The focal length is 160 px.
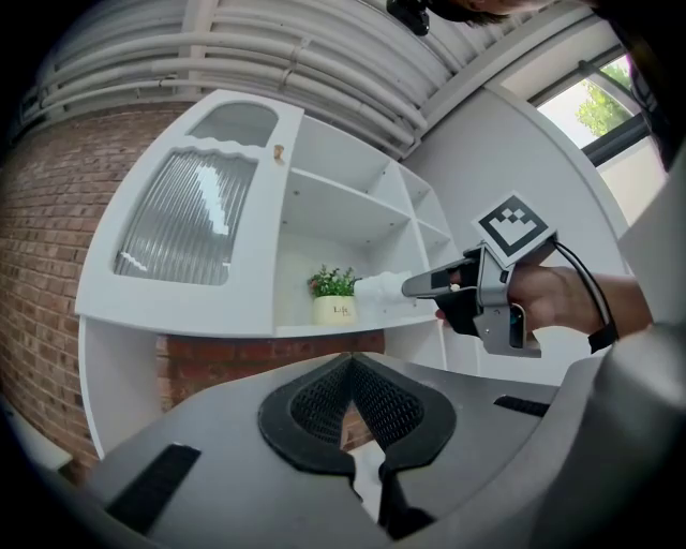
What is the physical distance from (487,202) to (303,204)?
3.444ft

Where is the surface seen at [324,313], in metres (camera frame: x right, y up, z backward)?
(-0.057, -0.104, -0.400)

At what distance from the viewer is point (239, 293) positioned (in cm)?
17.6

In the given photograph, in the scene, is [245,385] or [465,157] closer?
[245,385]

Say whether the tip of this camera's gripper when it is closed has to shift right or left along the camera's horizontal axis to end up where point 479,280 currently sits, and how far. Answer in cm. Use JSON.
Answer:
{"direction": "right", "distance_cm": 11.7}

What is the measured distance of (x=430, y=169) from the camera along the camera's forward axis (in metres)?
1.09

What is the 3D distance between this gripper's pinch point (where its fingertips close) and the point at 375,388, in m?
0.03

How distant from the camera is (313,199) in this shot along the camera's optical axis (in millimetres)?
386

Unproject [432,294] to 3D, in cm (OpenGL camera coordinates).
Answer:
(10.2, -2.6, -18.0)

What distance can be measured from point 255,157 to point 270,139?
77mm

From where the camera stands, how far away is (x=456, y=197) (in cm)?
92.4

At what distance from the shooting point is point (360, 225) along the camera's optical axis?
516 millimetres

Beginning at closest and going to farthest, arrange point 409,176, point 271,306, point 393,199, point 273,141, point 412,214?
point 271,306 → point 273,141 → point 412,214 → point 393,199 → point 409,176

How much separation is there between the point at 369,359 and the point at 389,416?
36mm

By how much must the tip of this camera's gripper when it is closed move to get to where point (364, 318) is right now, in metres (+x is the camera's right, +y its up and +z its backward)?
(0.056, -0.111, -0.450)

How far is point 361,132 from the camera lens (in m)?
0.95

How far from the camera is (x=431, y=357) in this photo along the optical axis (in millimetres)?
394

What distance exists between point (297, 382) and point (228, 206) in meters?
0.26

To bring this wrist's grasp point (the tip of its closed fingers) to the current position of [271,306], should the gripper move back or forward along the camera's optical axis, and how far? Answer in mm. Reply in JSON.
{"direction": "forward", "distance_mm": 82}

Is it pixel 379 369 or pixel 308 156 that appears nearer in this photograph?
pixel 379 369

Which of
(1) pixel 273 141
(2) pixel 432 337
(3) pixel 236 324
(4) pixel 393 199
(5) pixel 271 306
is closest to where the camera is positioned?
(3) pixel 236 324

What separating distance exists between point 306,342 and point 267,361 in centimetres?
13.4

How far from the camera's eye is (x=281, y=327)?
0.677 feet

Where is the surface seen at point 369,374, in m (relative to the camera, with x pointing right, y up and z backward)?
(0.013, -0.060, -0.085)

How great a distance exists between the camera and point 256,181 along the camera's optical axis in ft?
0.76

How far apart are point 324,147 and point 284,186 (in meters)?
0.41

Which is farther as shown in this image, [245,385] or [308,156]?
[308,156]
